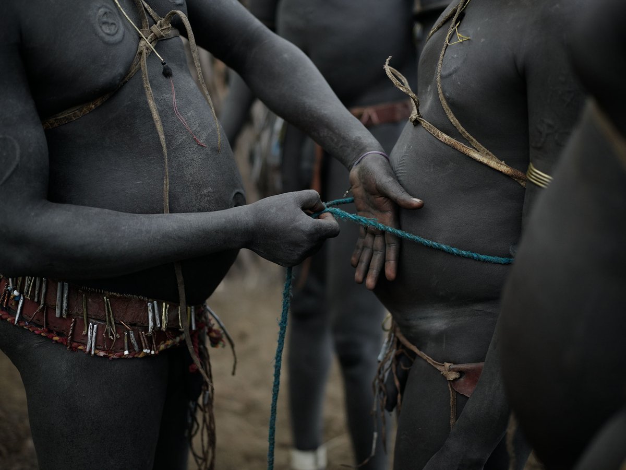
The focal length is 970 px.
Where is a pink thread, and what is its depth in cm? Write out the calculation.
Location: (181, 116)
Opposite edges: (169, 77), (200, 146)
Apparent size = √((200 - 169)² + (146 - 77)²) = 76 px
True size ≈ 10.6 cm
Distance from the camera = focal length · true size / apparent size = 970 · 10.6 / 76 = 135.3 cm
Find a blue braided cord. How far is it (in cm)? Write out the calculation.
Location: (407, 235)
Opposite edges: (326, 207), (510, 263)
Apparent size = √((510 - 326)² + (263 - 207)²) = 192 px
True size ≈ 26.8 cm
Distance from the camera = focal length · true size / apparent size = 970 · 26.8 / 192 = 135.4 cm
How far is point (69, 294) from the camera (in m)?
1.339
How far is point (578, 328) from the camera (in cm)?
98.4
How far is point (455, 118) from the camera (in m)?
1.326
